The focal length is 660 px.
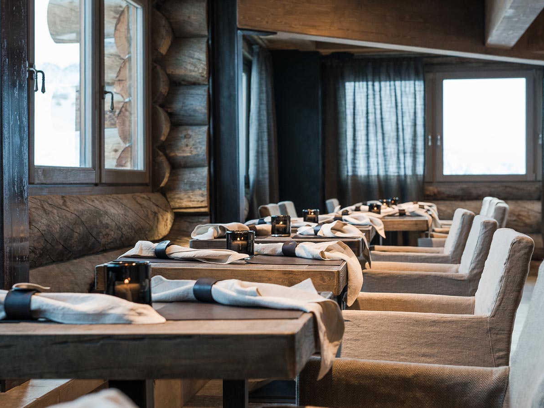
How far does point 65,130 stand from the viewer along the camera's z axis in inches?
143

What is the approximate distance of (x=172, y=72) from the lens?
4.97 m

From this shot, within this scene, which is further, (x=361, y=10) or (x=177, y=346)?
(x=361, y=10)

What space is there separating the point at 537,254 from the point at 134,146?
19.0 feet

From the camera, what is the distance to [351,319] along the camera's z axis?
1939mm

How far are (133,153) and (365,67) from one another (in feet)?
14.8

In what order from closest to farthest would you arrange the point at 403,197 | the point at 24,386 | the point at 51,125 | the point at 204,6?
1. the point at 24,386
2. the point at 51,125
3. the point at 204,6
4. the point at 403,197

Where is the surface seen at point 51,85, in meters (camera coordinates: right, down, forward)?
(-1.14, -0.61, 3.43)

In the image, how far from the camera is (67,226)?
3334 millimetres

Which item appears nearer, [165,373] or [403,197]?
[165,373]

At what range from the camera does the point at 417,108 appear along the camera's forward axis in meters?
8.34

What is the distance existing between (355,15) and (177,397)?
385 cm

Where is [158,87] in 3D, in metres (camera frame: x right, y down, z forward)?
(-0.83, -0.85, 4.84)

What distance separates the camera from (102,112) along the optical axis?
4035 mm

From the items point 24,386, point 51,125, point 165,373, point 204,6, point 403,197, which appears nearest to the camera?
point 165,373

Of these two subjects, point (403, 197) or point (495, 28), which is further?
point (403, 197)

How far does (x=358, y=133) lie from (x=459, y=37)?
259 centimetres

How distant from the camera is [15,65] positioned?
2.37m

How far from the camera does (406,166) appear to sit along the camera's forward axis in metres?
8.36

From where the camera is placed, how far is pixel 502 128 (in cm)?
849

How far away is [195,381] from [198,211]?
2.12m

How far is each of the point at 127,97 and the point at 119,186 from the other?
24.7 inches

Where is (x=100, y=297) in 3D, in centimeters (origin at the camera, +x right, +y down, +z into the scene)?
(-28, 15, 108)
